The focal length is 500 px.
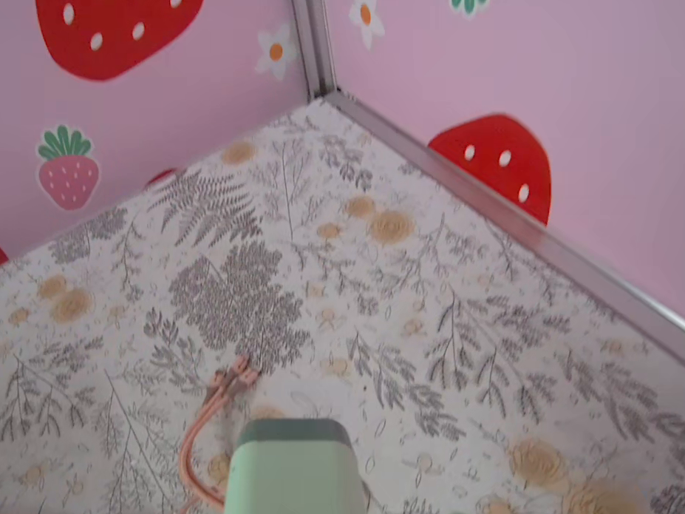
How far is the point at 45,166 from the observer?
54.3cm

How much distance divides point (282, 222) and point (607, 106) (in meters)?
0.27

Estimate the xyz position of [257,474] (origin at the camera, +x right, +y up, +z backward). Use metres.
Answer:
(-0.016, -0.037, -0.086)

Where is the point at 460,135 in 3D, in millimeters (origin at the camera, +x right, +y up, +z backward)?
(109, 105, -503)

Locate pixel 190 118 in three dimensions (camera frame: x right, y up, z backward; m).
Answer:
(-0.188, 0.155, -0.614)

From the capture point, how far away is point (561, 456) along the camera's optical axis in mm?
298

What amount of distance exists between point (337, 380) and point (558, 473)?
0.486ft

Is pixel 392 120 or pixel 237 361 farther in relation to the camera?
pixel 392 120

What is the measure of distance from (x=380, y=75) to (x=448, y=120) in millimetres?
106

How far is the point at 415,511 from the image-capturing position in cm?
28.5

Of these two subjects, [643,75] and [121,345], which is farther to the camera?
[121,345]

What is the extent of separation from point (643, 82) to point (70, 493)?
0.45 meters

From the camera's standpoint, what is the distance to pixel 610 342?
34.8cm

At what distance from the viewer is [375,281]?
41.4cm

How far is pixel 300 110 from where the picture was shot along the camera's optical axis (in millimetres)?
611

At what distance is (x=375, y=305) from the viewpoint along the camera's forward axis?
396 millimetres

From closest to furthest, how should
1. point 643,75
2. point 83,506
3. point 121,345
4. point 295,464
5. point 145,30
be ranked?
1. point 295,464
2. point 83,506
3. point 643,75
4. point 121,345
5. point 145,30

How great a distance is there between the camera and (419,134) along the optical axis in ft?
1.83

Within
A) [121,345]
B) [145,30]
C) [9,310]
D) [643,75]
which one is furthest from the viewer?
[145,30]

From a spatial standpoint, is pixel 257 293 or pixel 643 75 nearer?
pixel 643 75

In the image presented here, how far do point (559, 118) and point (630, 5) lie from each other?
0.276 feet

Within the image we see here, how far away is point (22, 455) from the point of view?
34.2 centimetres

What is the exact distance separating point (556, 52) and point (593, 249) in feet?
0.47
